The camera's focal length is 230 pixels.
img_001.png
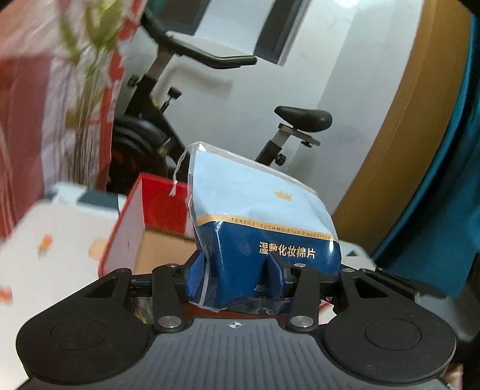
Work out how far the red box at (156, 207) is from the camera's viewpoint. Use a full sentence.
The red box at (156, 207) appears at a camera distance of 39.4 cm.

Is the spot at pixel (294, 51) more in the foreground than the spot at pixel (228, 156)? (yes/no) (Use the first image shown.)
No

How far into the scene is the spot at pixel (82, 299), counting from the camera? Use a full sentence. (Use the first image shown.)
Measured from the camera, the spot at pixel (82, 299) is 5.9 cm away.

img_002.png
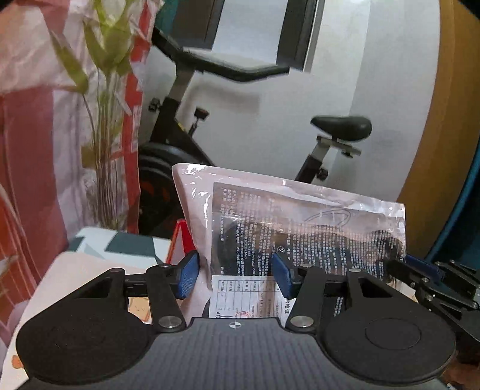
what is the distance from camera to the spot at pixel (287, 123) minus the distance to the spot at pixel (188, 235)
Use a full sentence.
The camera's distance to the spot at pixel (287, 123) is greater than its distance to the spot at pixel (188, 235) by 67.6 cm.

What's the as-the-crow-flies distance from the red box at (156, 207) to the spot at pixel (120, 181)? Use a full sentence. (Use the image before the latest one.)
The real-world distance between the red box at (156, 207) and the spot at pixel (120, 181) is approximately 59.3 cm.

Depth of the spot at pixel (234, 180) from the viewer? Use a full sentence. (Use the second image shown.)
Seen from the camera, the spot at pixel (234, 180) lies at a depth of 15.3 cm.

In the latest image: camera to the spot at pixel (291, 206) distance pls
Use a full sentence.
From the lens, the spot at pixel (291, 206) is about 15.6 cm away.

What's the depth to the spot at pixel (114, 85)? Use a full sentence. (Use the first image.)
Along the camera's viewing axis, the spot at pixel (114, 85) is 55.9 cm out.

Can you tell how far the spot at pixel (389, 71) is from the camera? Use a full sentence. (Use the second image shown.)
The distance between the lens and the spot at pixel (389, 71) is 65.0 cm.

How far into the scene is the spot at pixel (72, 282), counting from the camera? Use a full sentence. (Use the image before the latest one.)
The image puts the spot at pixel (72, 282) at a depth of 26.1 cm.

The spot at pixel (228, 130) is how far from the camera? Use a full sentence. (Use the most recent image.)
From where the picture was taken, the spot at pixel (228, 130) is about 101.6 cm away.

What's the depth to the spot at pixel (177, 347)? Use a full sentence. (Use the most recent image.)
The camera is separated from the spot at pixel (177, 347) by 4.7 cm.

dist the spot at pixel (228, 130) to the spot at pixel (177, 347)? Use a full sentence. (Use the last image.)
A straight line from the spot at pixel (228, 130) to the spot at pixel (177, 347) would be 103.8 cm long.

